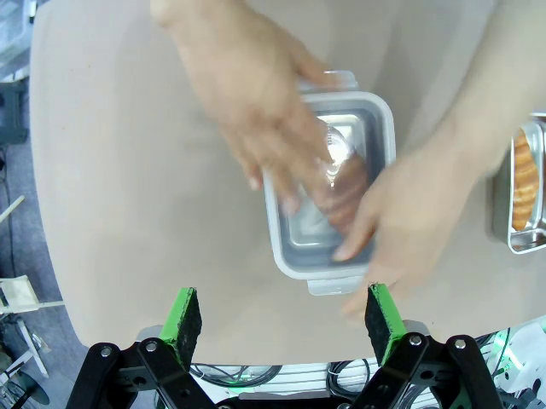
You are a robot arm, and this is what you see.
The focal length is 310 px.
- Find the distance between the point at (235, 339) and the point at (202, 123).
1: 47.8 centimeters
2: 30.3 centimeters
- 2
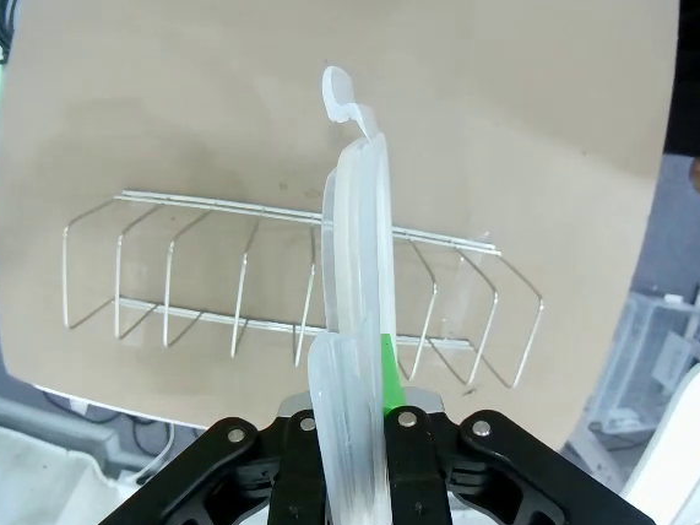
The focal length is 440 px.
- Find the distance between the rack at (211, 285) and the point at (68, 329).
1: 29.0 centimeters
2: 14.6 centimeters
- 2
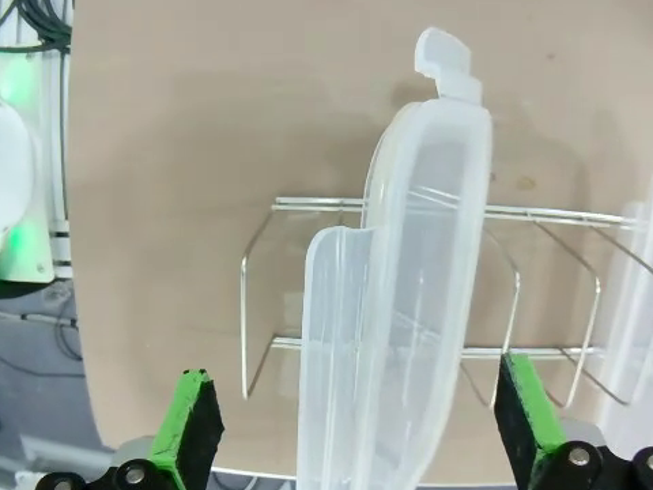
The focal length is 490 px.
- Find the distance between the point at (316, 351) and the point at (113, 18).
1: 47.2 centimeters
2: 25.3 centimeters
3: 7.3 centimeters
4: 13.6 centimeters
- 2
